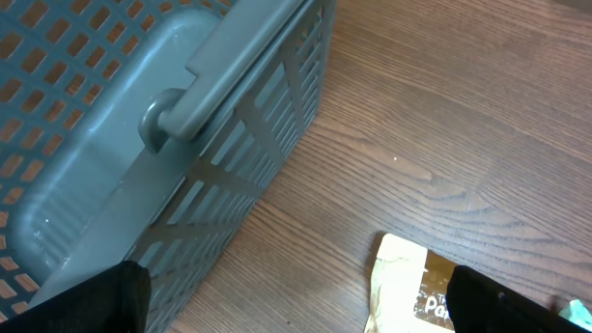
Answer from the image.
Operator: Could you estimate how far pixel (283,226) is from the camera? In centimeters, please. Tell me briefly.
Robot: In this image, the depth of pixel (283,226) is roughly 35.6 cm.
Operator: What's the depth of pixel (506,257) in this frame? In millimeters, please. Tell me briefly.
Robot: The distance between the lens and pixel (506,257) is 322 mm.
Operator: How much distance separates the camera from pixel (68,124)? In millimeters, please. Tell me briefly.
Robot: From where the picture was taken, pixel (68,124) is about 359 mm away.
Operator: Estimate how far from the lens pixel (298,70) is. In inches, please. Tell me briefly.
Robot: Along the camera's viewing axis, pixel (298,70) is 7.6 in out.
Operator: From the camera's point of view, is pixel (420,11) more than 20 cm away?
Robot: yep
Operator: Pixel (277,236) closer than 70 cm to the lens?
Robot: yep
